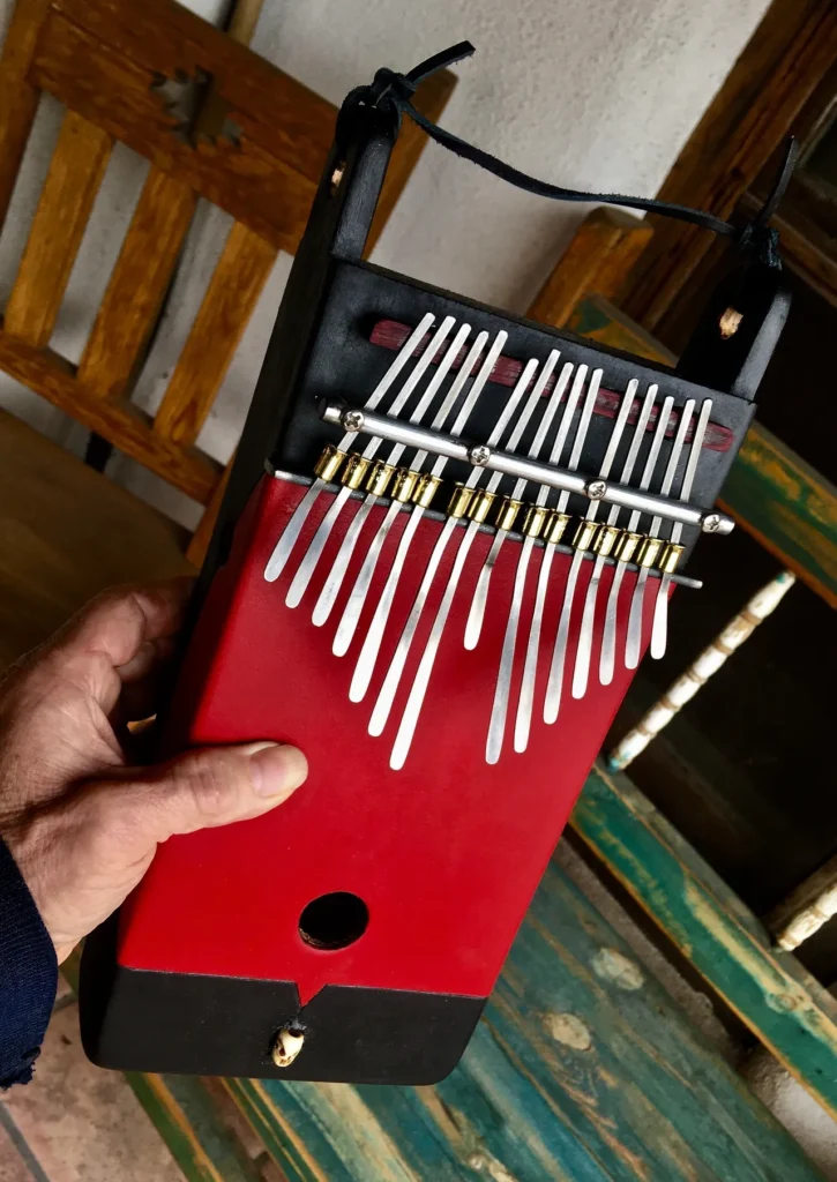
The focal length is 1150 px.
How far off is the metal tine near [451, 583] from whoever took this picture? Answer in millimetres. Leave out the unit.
332
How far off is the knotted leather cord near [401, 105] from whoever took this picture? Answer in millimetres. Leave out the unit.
314
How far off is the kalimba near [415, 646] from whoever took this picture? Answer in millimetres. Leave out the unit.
346
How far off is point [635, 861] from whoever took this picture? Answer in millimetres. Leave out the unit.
499
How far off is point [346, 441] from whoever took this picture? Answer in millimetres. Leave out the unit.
312
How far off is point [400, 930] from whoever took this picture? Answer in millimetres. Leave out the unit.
385
